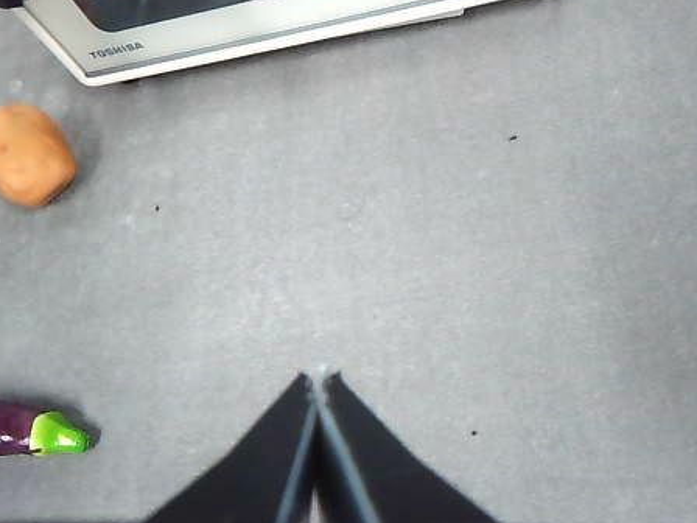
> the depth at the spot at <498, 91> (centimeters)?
It's 46.3 cm away.
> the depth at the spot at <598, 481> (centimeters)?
It's 35.4 cm away.
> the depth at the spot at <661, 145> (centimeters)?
It's 42.0 cm away.
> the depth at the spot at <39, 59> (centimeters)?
It's 58.8 cm away.
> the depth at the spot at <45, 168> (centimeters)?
It's 48.2 cm away.
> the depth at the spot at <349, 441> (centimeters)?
It's 10.0 cm away.
